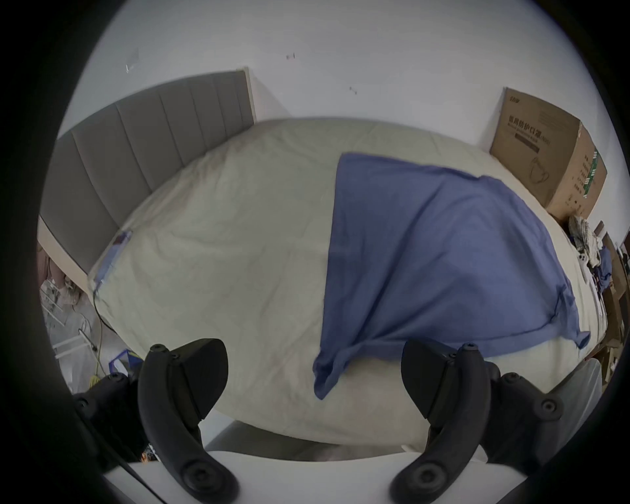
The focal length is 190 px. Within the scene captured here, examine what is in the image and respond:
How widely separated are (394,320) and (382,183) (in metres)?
0.284

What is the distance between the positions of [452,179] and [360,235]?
0.375 m

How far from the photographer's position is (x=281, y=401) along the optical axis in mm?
132

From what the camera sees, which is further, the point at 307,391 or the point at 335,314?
the point at 335,314

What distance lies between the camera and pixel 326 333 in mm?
175

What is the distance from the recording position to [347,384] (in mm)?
142

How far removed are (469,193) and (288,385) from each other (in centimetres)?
53.4

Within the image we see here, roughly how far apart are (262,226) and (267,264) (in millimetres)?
78

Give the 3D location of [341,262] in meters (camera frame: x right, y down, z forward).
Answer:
(0.032, 0.013, 0.233)

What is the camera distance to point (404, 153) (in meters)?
0.482

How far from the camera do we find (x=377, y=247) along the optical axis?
0.245m

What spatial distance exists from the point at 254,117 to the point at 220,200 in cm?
93.8

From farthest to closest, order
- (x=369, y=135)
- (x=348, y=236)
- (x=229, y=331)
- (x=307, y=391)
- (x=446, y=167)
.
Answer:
1. (x=369, y=135)
2. (x=446, y=167)
3. (x=348, y=236)
4. (x=229, y=331)
5. (x=307, y=391)

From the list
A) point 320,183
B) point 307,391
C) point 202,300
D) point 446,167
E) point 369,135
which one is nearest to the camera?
point 307,391

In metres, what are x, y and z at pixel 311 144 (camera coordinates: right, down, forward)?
(-0.012, -0.341, 0.527)

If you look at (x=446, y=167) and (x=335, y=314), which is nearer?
(x=335, y=314)

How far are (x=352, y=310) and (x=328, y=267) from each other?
0.062 m

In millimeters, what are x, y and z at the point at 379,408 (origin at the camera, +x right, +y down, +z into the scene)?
(58, 141, 123)

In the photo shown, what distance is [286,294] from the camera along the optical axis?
0.206 m

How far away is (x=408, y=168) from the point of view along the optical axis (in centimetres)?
41.0

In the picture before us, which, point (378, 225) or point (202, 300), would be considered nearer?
point (202, 300)

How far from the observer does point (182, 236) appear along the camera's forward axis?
0.279 m

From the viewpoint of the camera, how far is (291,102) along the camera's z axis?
865mm
